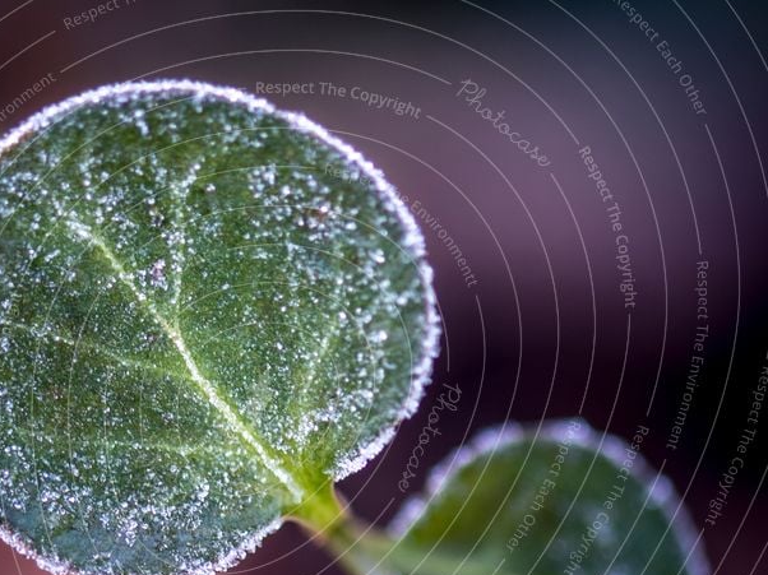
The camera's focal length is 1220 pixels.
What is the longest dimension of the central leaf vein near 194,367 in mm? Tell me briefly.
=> It measures roughly 13 mm.
